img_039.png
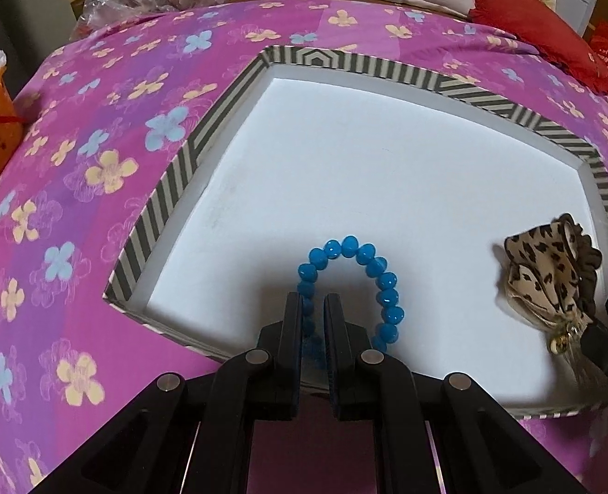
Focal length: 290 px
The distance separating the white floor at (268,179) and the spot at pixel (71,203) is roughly 16.9 cm.
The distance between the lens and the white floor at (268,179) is 17.5 cm.
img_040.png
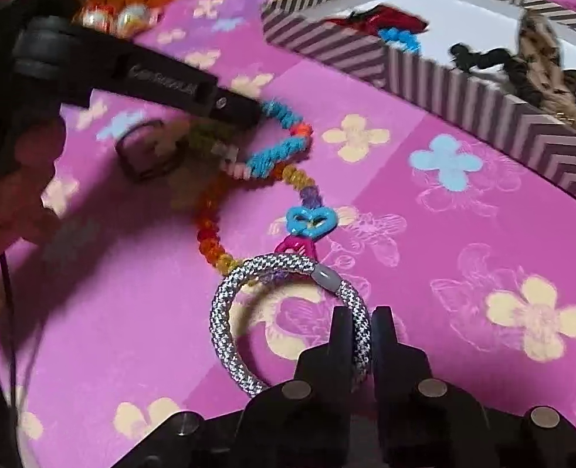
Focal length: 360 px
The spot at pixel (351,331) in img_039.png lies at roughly 9.6 cm from the camera.
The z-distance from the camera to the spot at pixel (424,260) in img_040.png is 14.3 cm.
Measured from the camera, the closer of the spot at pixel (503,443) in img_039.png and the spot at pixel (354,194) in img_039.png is the spot at pixel (503,443) in img_039.png.
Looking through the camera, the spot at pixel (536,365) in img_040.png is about 10.5 cm away.
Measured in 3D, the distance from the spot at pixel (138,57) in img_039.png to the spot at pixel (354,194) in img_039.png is 37.8 cm.
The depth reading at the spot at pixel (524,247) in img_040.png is 13.5 cm.
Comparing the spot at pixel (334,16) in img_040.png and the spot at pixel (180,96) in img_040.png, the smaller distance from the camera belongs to the spot at pixel (180,96) in img_040.png.
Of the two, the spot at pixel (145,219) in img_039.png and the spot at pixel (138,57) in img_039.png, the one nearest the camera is the spot at pixel (145,219) in img_039.png.
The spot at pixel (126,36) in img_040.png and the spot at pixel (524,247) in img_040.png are 49.9 cm apart.
